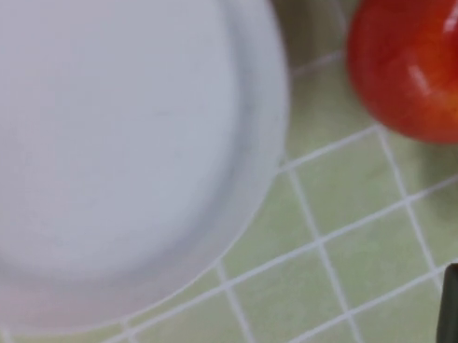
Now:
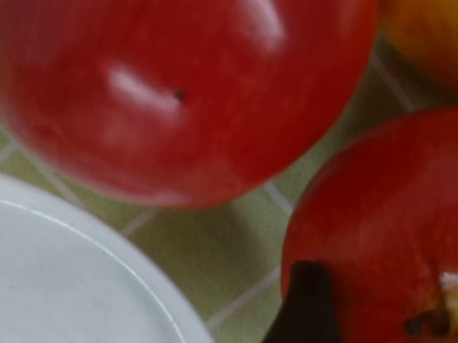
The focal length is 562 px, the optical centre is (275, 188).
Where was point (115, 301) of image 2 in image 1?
[215, 43]
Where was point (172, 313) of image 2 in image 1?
[260, 46]
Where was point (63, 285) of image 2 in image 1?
[186, 20]
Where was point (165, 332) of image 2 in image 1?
[244, 71]
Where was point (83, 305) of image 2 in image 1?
[194, 38]
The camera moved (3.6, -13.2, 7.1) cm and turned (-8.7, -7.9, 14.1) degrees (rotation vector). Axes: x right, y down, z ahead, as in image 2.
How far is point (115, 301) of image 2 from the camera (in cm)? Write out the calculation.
Same point in image 1: (215, 43)
Lens distortion: small
Without the rotation = (215, 43) rotated by (8.7, 7.9, -14.1) degrees = (245, -39)
Disparity in y = -39 − 301 = -340 px
Pixels from centre = -39 − 188 = -227 px
Depth = (focal length × move down − pixels from centre × move ahead) ÷ disparity = (562 × (-13.2) − (-227) × 7.1) ÷ (-340) = (-7418.4 − (-1611.7)) ÷ (-340) = -5806.7 ÷ (-340) = 17.1 cm
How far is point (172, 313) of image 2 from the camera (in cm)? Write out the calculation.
Same point in image 1: (260, 46)
Lens distortion: small
Without the rotation = (260, 46) rotated by (8.7, 7.9, -14.1) degrees = (291, -50)
Disparity in y = -50 − 313 = -363 px
Pixels from centre = -50 − 188 = -238 px
Depth = (focal length × move down − pixels from centre × move ahead) ÷ disparity = (562 × (-13.2) − (-238) × 7.1) ÷ (-363) = (-7418.4 − (-1689.8)) ÷ (-363) = -5728.6 ÷ (-363) = 15.8 cm
